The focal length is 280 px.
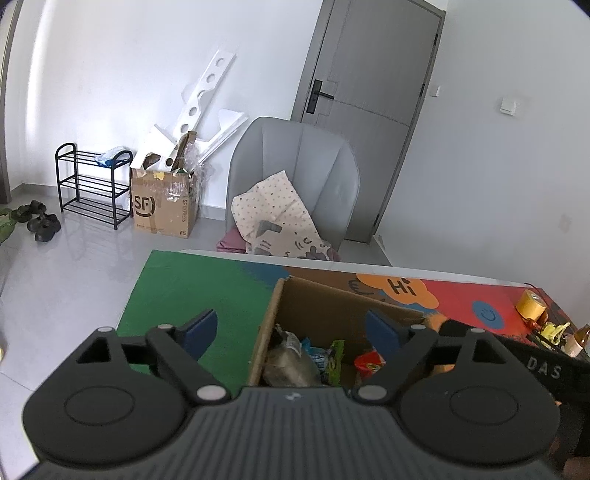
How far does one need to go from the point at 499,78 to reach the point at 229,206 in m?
1.486

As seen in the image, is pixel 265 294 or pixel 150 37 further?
pixel 150 37

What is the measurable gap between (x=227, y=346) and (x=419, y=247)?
1.564 meters

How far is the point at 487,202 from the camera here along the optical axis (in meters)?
1.075

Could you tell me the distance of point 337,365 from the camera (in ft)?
0.853

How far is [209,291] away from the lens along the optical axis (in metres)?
0.357

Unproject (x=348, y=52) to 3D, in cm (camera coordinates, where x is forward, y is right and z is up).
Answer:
(142.8, 36.0, 126.1)

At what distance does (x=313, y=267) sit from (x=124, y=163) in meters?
1.520

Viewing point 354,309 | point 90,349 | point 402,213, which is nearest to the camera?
point 90,349

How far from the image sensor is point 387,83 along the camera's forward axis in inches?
61.37

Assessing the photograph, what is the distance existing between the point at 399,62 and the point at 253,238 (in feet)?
5.339

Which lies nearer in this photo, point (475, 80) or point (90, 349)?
point (90, 349)

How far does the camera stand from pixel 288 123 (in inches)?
38.19

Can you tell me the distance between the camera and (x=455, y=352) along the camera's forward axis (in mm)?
81

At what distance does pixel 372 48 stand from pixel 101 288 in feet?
7.121

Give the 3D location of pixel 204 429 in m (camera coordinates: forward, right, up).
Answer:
(0.045, -0.018, -0.038)

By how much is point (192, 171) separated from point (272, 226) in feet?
2.867

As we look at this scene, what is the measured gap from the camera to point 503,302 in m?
0.521

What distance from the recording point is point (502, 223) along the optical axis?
97.7 cm

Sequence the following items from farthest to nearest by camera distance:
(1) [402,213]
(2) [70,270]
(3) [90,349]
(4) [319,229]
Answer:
(1) [402,213] → (2) [70,270] → (4) [319,229] → (3) [90,349]

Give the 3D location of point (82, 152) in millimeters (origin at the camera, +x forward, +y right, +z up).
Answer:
(1492, -1555, 699)

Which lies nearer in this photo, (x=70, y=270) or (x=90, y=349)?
(x=90, y=349)

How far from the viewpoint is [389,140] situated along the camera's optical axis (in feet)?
5.851
